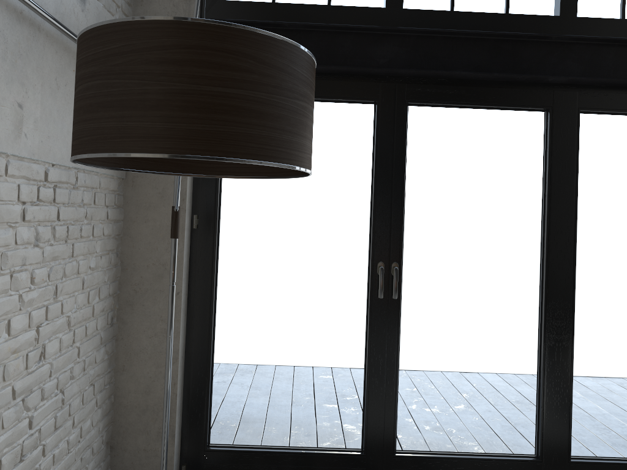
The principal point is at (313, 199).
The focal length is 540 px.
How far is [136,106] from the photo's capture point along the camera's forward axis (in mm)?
1039

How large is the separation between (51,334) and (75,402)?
449 mm

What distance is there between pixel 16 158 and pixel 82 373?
3.71 ft

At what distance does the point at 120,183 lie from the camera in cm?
292

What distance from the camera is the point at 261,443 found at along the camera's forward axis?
12.1 feet

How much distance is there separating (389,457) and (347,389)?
187cm

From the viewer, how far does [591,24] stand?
3.15 metres

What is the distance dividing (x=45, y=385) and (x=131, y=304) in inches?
32.8

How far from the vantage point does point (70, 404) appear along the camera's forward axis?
237 cm

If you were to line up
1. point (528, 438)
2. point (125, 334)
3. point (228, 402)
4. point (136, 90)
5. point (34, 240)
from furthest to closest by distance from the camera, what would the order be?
point (228, 402)
point (528, 438)
point (125, 334)
point (34, 240)
point (136, 90)

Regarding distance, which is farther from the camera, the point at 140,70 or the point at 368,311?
the point at 368,311

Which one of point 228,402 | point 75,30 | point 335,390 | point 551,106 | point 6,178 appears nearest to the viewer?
point 6,178

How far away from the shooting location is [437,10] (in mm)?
3139

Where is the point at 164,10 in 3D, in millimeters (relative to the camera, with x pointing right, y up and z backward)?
(-823, 1044, -2991)

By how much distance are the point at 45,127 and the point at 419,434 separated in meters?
3.29

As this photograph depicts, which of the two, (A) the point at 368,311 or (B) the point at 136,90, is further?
(A) the point at 368,311

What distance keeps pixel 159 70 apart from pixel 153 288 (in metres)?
2.13

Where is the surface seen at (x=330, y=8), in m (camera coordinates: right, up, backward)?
(0.10, 1.11, -3.13)

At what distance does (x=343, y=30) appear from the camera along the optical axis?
10.1 ft

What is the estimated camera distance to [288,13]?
3124 millimetres

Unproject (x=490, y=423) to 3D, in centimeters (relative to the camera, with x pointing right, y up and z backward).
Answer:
(139, -175, -423)

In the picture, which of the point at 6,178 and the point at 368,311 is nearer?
the point at 6,178

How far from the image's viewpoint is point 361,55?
310cm
